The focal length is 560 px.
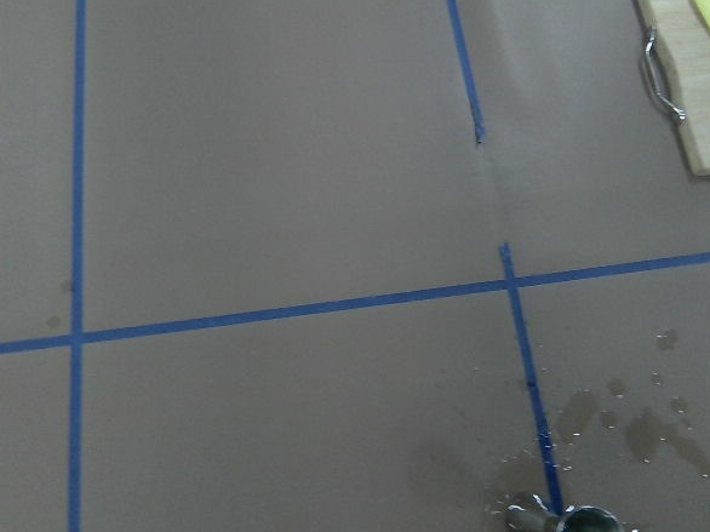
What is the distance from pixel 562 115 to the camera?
590mm

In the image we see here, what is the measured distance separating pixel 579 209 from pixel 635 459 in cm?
23.8

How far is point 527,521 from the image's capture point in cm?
47.7

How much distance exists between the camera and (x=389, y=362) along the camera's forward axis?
0.510 metres

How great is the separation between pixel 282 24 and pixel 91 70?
0.203m

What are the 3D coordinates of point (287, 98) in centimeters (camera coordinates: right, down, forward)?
(-6.9, -17.2, 57.7)

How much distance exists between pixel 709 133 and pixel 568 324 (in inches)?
9.93

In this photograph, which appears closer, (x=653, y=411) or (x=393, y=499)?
(x=393, y=499)

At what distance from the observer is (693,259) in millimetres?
554

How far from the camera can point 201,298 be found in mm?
515

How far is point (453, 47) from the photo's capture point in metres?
0.605

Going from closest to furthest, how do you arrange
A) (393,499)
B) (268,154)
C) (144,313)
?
(393,499), (144,313), (268,154)

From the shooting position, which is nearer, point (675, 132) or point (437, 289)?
point (437, 289)

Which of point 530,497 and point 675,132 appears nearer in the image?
point 530,497

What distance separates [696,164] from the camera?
22.53 inches

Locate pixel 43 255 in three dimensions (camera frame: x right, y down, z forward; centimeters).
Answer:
(-28.8, -1.0, 51.8)

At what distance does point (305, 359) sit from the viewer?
0.506 metres

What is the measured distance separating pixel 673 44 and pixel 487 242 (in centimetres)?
30.6

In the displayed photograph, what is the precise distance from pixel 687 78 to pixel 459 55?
23.9 cm

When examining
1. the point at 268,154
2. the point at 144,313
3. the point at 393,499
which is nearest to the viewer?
the point at 393,499

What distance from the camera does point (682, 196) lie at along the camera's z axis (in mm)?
573

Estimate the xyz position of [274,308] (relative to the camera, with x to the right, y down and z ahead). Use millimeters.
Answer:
(-74, 39, 517)

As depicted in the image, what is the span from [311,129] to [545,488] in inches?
15.71
